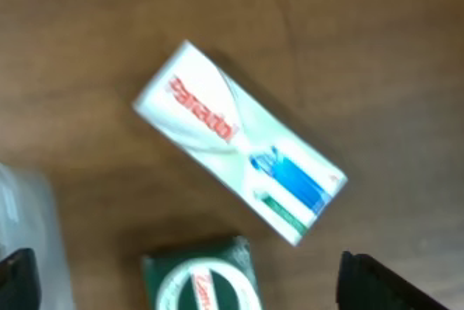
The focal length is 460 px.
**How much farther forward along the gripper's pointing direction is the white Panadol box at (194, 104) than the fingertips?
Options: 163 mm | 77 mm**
163 mm

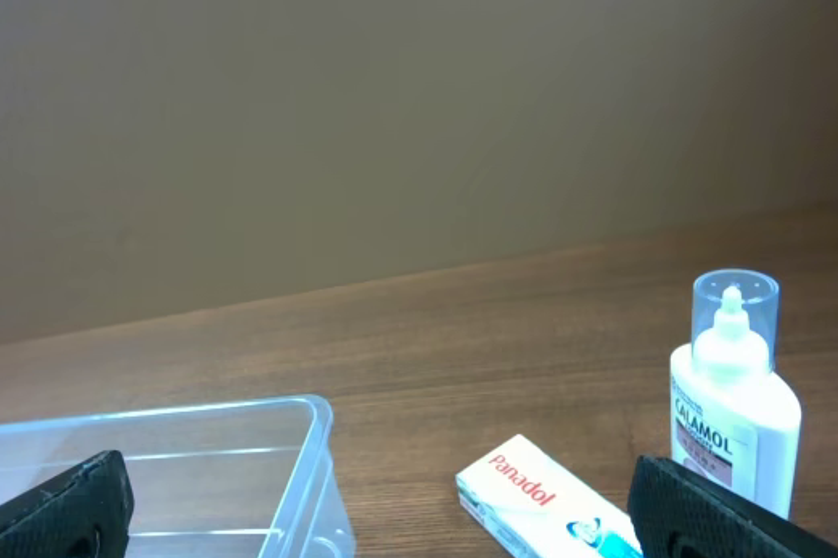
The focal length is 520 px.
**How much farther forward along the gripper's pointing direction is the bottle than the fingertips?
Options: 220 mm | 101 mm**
101 mm

